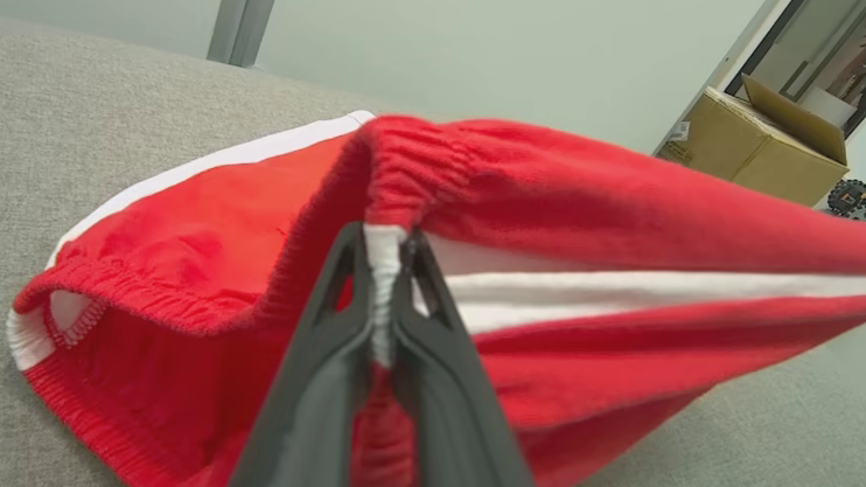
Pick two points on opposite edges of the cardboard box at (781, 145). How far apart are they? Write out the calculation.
True size: about 35.6 cm
Edge pixels: (691, 112), (848, 170)
Apparent size = sqrt((848 - 691)^2 + (170 - 112)^2) = 167 px
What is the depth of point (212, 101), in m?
0.375
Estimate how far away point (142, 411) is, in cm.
17.7
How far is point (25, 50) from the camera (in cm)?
33.8
